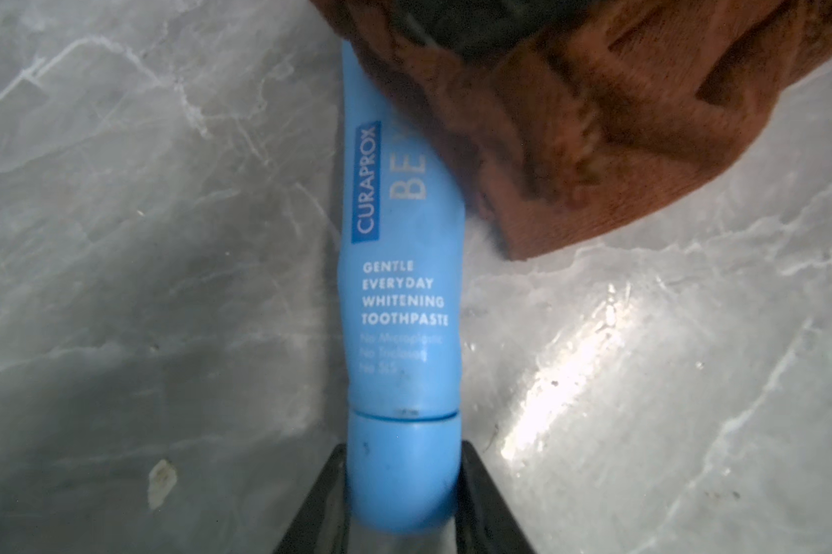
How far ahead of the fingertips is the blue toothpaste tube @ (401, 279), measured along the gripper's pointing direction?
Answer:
about 0.011 m
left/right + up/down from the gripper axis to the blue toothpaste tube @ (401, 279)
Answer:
left by 0.002 m, then up by 0.048 m
